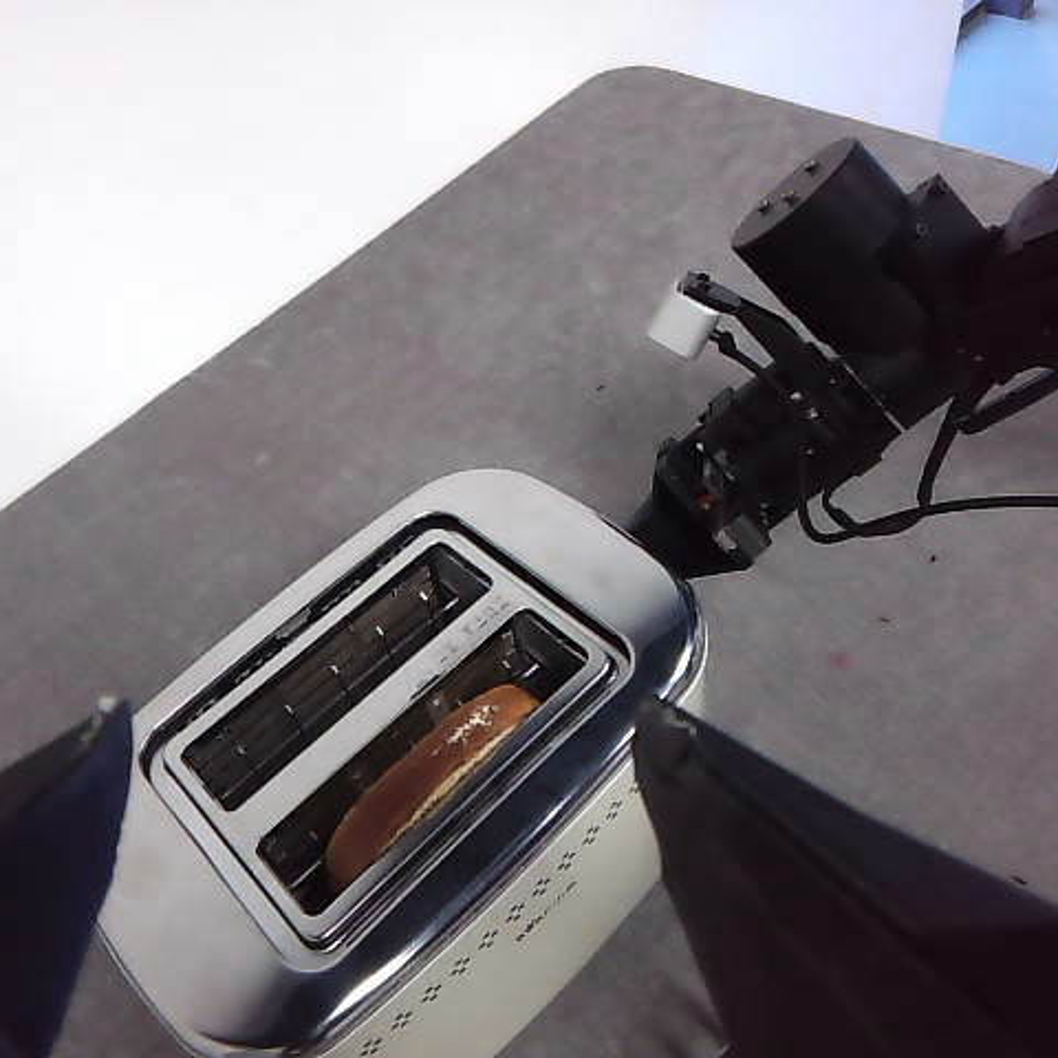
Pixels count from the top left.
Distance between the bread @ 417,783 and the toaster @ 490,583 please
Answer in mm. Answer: ~94 millimeters
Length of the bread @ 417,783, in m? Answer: ~0.098 meters
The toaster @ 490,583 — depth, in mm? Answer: ~418 millimeters
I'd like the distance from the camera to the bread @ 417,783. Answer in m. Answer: ~0.365 meters
